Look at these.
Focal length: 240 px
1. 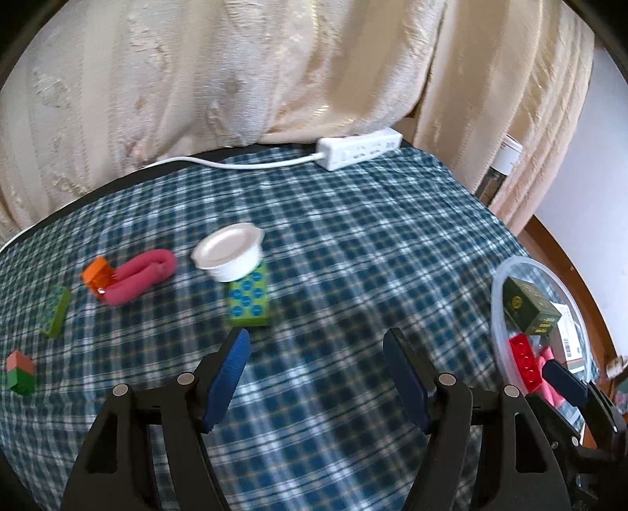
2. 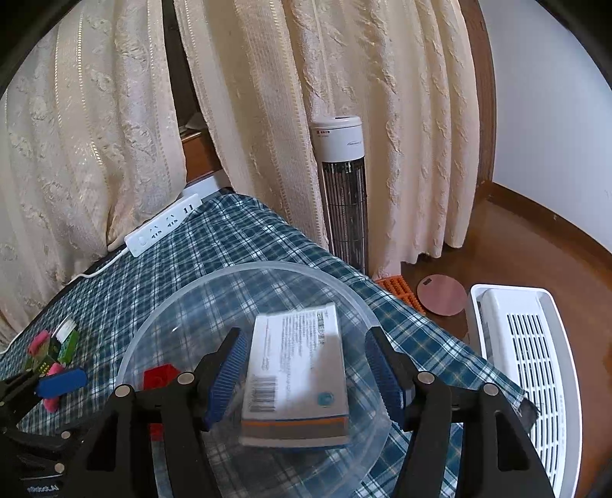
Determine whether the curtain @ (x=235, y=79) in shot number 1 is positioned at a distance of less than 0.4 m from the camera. yes
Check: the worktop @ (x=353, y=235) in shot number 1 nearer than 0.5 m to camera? yes
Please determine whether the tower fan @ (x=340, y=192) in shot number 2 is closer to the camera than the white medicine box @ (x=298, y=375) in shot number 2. no
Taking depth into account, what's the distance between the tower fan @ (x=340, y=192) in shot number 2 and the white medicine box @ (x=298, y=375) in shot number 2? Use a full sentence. Taking depth into account, the tower fan @ (x=340, y=192) in shot number 2 and the white medicine box @ (x=298, y=375) in shot number 2 are 0.498 m apart.
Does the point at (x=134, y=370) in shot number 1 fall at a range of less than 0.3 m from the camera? yes
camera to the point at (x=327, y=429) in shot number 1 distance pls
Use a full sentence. The z-distance from the camera to the point at (x=327, y=429) in shot number 1 is 0.141 m.
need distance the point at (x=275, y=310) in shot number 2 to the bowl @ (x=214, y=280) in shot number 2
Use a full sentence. Between the point at (x=275, y=310) in shot number 2 and the bowl @ (x=214, y=280) in shot number 2, the distance is 0.068 m.
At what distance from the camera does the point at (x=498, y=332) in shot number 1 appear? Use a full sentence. The distance between the lens and the point at (x=498, y=332) in shot number 1 is 0.164 m.
